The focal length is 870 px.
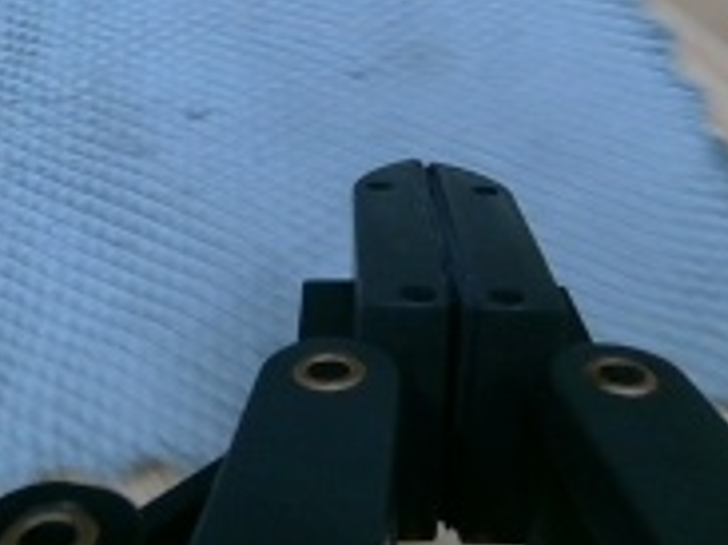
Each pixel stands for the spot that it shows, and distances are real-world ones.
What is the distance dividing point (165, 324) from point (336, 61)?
0.193 ft

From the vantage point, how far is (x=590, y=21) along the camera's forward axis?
0.525 feet

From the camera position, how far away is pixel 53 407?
0.413 ft

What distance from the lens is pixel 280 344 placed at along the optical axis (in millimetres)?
117

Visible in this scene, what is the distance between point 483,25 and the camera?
0.16 metres

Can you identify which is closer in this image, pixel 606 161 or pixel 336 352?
pixel 336 352

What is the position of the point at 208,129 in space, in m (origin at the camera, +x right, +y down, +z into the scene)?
(-0.027, -0.025, 0.150)

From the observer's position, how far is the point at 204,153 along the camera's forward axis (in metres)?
0.15

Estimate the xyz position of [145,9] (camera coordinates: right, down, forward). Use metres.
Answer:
(-0.043, -0.051, 0.165)

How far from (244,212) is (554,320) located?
0.247 feet

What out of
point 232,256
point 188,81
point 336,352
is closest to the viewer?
point 336,352

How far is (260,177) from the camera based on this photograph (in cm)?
14.5

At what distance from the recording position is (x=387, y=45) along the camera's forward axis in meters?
0.16

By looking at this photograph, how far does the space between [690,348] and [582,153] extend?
0.04 m

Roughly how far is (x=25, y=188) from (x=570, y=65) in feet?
0.32

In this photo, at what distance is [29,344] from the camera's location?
0.429 ft

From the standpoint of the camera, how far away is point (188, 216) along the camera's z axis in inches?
5.55

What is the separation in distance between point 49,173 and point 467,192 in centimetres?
7.9

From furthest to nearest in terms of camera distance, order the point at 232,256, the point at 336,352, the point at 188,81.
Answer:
the point at 188,81 → the point at 232,256 → the point at 336,352

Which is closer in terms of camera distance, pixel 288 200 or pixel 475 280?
pixel 475 280

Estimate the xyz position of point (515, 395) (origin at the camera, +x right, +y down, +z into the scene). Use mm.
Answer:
(14, 11, 79)

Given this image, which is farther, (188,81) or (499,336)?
(188,81)

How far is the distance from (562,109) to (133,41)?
0.265 feet
